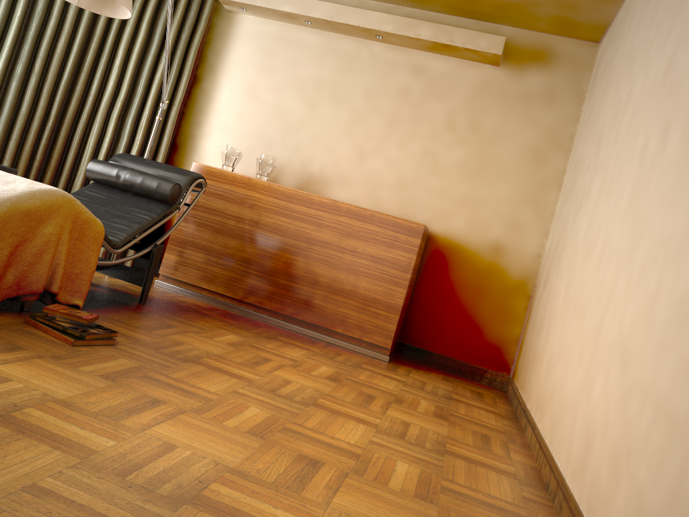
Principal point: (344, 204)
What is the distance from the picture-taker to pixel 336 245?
3880 millimetres

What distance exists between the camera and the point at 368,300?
3792mm

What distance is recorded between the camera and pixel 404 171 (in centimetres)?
430

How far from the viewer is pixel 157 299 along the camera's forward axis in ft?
11.6

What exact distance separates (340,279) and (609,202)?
189 cm

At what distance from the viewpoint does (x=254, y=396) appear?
2.15 metres

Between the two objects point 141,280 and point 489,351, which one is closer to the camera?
point 141,280

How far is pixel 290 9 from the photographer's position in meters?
4.39

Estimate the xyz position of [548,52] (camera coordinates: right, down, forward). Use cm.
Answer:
(144, -108, 421)

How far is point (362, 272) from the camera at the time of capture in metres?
3.82

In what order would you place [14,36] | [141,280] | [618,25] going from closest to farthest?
[141,280]
[618,25]
[14,36]

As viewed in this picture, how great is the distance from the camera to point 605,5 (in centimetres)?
363

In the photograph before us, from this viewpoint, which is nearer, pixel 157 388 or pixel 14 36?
pixel 157 388

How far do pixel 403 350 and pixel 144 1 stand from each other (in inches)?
124

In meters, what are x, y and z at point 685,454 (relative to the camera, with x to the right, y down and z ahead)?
(0.63, 0.46, 1.10)

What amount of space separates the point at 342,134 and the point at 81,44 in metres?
1.92

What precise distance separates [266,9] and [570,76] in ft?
7.41

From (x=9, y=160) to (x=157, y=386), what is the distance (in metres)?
2.67

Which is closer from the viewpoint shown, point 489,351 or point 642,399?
point 642,399

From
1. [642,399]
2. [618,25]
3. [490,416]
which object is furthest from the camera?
[618,25]

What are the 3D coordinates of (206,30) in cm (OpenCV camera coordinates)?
(-111, -140, 476)

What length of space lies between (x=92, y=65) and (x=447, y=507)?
3744mm

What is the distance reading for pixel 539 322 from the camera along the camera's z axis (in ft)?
11.2
